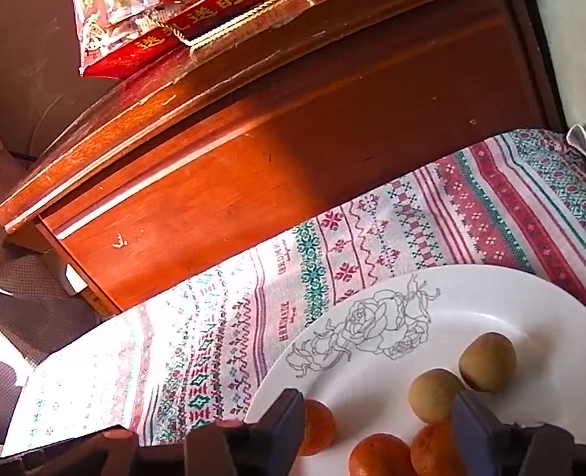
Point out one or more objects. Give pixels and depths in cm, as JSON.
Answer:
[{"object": "white plate", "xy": [545, 314], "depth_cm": 23.5}]

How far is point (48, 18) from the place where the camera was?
0.73 metres

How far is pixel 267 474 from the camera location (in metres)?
0.09

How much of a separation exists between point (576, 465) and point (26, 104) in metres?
0.94

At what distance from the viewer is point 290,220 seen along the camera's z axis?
42.5 centimetres

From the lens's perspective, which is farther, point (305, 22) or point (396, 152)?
point (396, 152)

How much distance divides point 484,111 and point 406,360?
0.680ft

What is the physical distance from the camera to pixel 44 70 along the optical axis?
0.77m

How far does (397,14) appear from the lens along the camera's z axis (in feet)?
1.06

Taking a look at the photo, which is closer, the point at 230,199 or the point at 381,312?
the point at 381,312

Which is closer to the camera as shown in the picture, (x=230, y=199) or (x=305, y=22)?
(x=305, y=22)

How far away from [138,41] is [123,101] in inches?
6.90

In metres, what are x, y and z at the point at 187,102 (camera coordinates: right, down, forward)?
(-0.077, -0.097, 0.353)

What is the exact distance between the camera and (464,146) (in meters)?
0.38

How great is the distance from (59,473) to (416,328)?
241 millimetres

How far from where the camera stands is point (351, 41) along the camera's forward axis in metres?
0.34

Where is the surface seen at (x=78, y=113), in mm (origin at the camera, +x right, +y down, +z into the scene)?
(-382, -221, 824)

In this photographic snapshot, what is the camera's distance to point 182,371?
375mm
